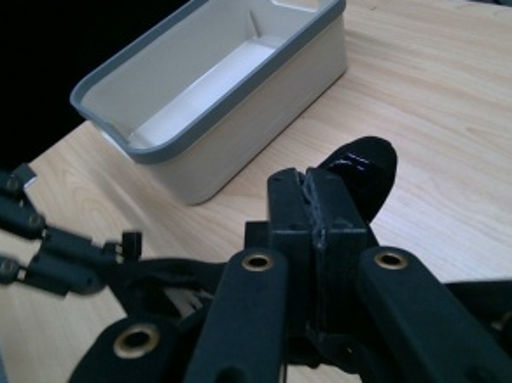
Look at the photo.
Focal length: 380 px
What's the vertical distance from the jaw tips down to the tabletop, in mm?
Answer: 182
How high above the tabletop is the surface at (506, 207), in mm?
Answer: 0
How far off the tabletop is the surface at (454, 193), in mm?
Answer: 0
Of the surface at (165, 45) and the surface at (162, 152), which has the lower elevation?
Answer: surface at (165, 45)
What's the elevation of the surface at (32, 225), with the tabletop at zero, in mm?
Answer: 149
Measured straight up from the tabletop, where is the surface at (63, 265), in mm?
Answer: 135
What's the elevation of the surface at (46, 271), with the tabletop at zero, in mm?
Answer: 140
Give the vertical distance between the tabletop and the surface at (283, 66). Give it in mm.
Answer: 72
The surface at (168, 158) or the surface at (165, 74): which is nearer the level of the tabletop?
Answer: surface at (165, 74)
